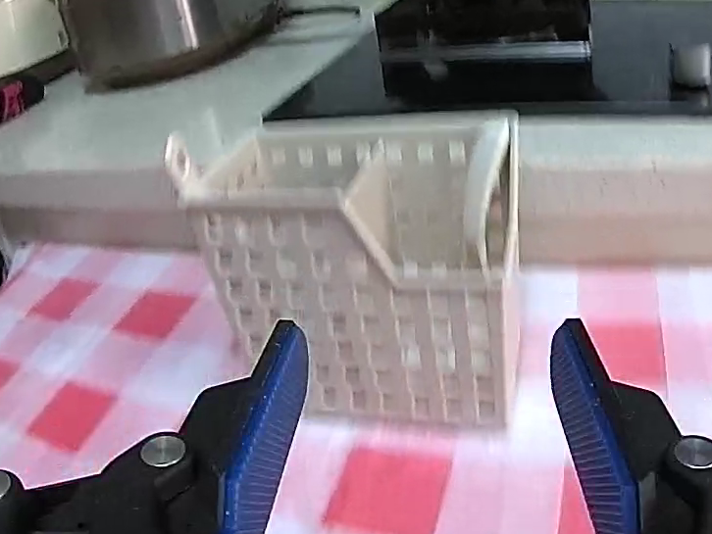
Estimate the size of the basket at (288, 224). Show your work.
True span ~ 15.7 cm
Edge pixels: (340, 124), (349, 416)
Span in pixels = sqrt((349 - 340)**2 + (416 - 124)**2) = 292 px
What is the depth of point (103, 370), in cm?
37.0
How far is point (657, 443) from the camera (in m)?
0.08
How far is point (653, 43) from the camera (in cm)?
56.2
